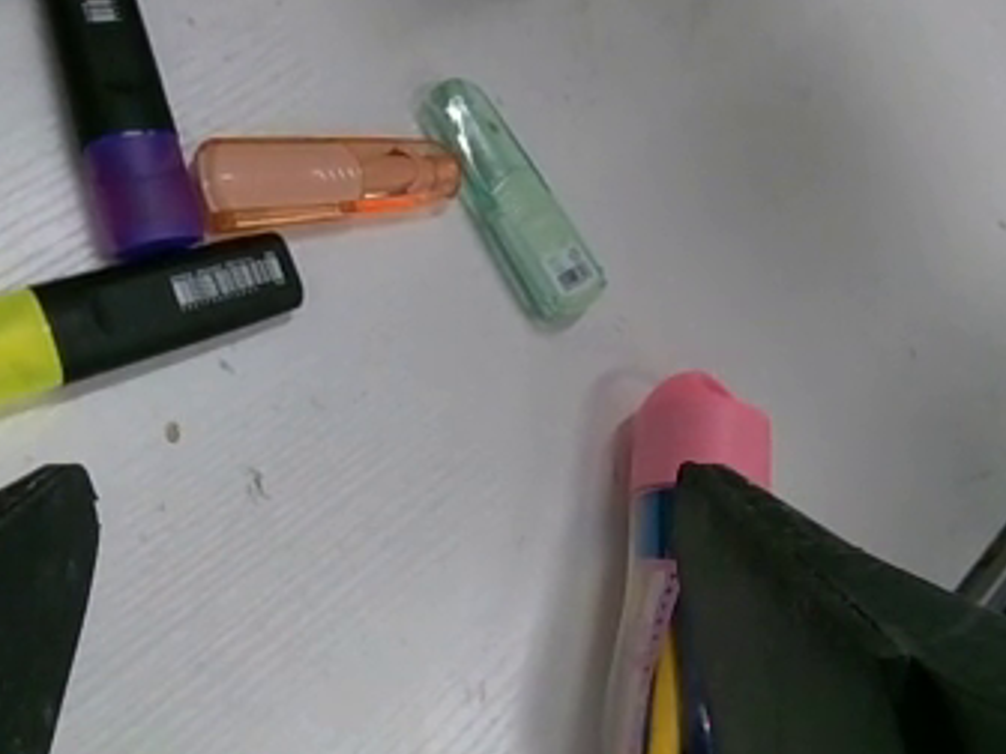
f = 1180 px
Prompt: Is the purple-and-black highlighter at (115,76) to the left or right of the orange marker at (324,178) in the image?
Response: left

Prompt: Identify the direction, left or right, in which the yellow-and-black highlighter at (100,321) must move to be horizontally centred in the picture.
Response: right

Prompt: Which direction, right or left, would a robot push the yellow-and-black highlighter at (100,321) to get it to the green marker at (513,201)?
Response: right

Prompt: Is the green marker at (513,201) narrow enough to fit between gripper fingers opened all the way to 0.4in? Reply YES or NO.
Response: NO

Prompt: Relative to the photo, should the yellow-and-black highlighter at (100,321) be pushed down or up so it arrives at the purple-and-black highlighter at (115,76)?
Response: up

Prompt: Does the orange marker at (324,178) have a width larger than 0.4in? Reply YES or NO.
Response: YES

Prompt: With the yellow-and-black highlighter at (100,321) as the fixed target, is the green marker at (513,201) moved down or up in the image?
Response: down

